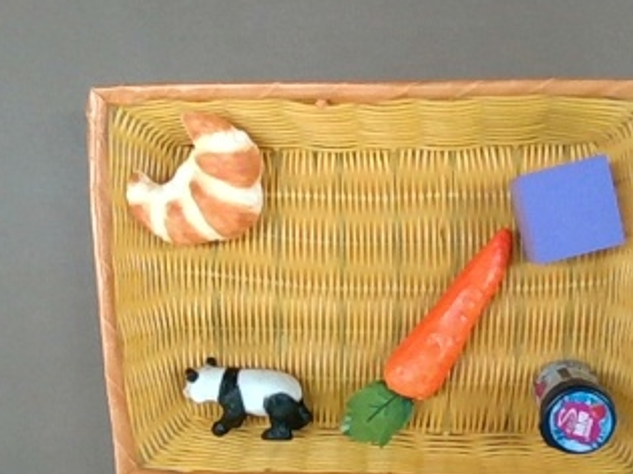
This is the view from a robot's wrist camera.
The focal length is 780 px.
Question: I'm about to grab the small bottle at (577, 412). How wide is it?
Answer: 0.044 meters

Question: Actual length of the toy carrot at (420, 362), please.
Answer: 0.172 meters

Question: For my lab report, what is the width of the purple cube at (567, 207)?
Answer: 0.066 meters

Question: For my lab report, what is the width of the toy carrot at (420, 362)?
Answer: 0.037 meters

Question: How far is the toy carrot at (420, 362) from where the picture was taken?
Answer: 0.559 meters

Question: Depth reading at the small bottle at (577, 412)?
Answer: 0.507 meters

